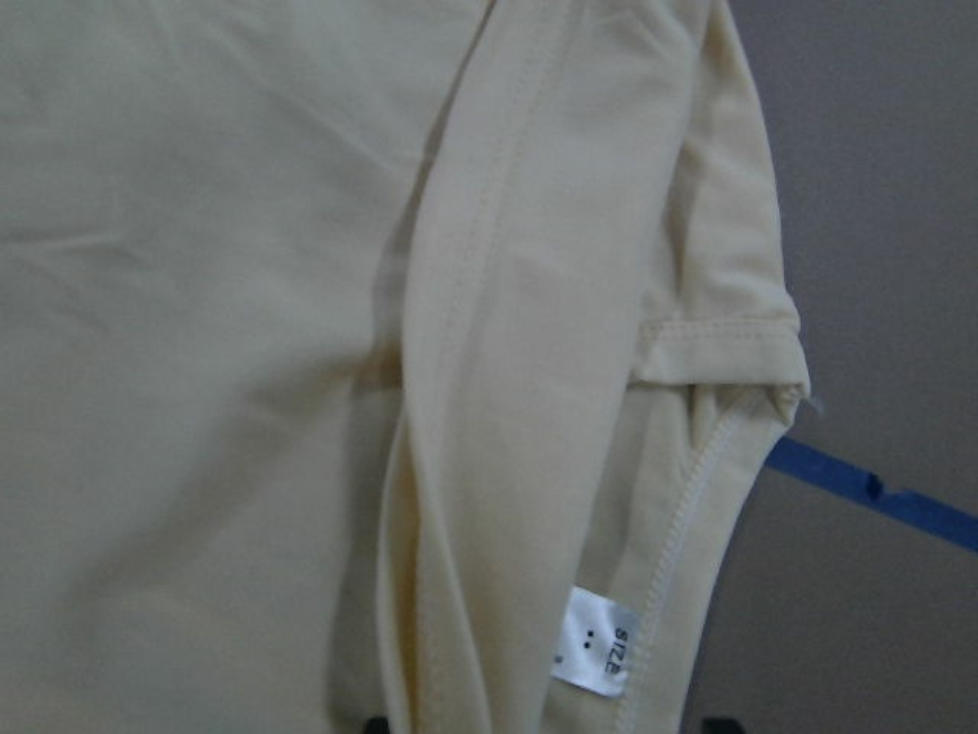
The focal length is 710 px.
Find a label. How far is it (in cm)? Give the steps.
Pixel: (599, 644)
Edge pixels: (561, 635), (628, 651)
Size in the image = √((628 - 561)² + (651 - 635)²) = 69 px
Physical size ≈ 1.7 cm
Distance from the camera = focal length · physical size / size in the image = 710 · 1.7 / 69 = 17.5 cm
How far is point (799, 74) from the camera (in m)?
0.240
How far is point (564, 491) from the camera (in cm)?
16.7
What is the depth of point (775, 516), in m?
0.190
